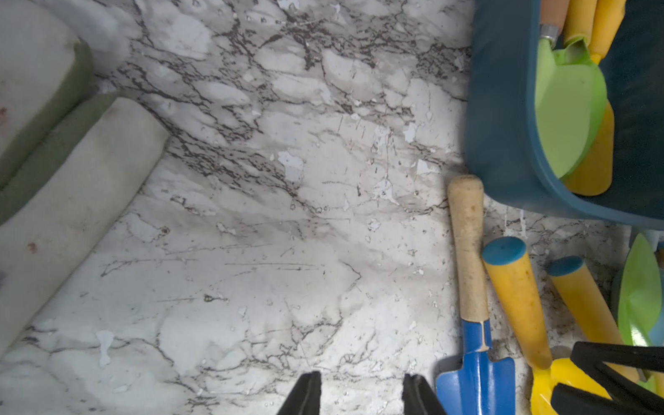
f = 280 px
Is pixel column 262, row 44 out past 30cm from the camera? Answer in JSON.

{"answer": false}

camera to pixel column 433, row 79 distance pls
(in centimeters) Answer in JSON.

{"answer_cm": 19.8}

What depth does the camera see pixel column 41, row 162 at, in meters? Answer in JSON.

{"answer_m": 0.137}

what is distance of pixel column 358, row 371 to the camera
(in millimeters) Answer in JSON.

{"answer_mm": 168}

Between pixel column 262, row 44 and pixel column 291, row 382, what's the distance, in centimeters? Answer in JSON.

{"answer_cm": 18.4}

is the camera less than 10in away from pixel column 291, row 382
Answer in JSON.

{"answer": true}

